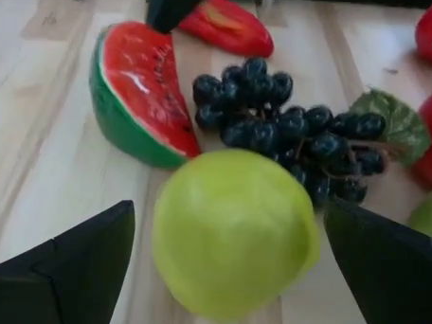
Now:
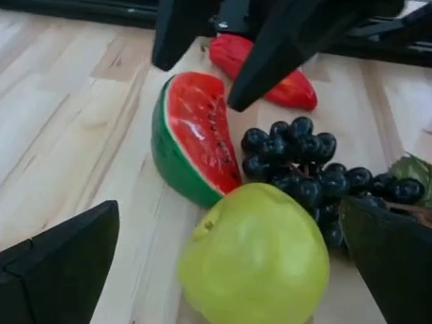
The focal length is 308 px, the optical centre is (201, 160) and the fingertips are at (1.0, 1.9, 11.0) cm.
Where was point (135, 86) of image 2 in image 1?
[74, 44]
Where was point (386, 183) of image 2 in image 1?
[346, 122]
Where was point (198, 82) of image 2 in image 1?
[141, 32]
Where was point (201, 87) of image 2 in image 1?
[144, 37]
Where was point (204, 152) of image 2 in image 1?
[150, 105]
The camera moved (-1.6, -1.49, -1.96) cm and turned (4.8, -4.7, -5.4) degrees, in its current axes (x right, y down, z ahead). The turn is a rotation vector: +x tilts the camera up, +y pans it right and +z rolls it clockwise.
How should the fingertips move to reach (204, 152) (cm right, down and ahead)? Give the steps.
Same point in image 1: (150, 105)
Lens distortion: small
Corrected for the turn = (150, 105) rotated by (-4.8, 4.7, 5.4) degrees = (180, 128)
Disparity in x = 180 - 204 = -24 px
Pixels from centre = 180 - 201 = -21 px
Depth = (focal length * move right - pixels from centre * move ahead) / disparity = (308 * (-1.6) - (-21) * (-1.96)) / (-24) = (-492.8 - 41.16) / (-24) = -533.96 / (-24) = 22.2 cm
Right of the camera = (x - centre x) * depth / focal length = (204 - 201) * 22.2 / 308 = 0.2 cm
Down from the camera = (y - centre y) * depth / focal length = (152 - 160) * 22.2 / 308 = -0.6 cm
From the fingertips = (right, down, depth) - fingertips = (0.2, -0.6, 22.2) - (1.0, 1.9, 11.0) = (-0.8, -2.5, 11.2) cm
Would closing now pinch that exact spot? no
